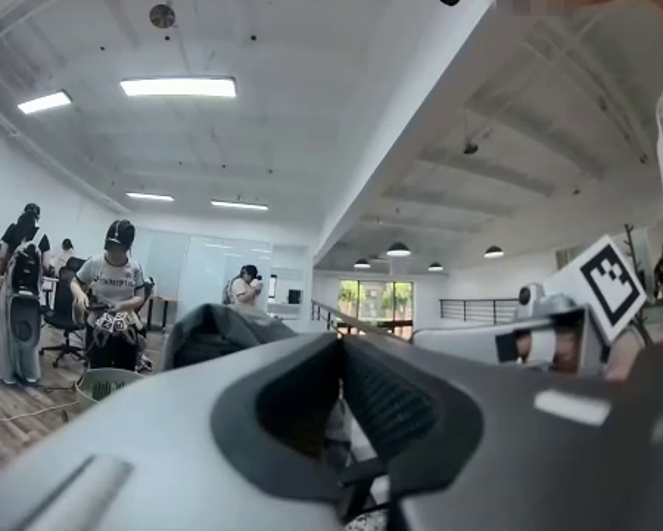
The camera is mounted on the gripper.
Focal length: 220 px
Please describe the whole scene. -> This is a wide-angle view of a bright indoor space with white walls, long ceiling lights and round hanging lamps. Several people are on the left, including one in a light T-shirt wearing something on their head, while windows showing greenery are in the background. Grey and black parts of a device fill the foreground, and a panel with a black-and-white square marker is on the right.
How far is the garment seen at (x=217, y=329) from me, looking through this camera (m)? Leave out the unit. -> 0.25
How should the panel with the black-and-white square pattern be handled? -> Hold it by its edges so the printed pattern stays clean and uncovered.
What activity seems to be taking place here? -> People operating or testing hand-held gripper devices
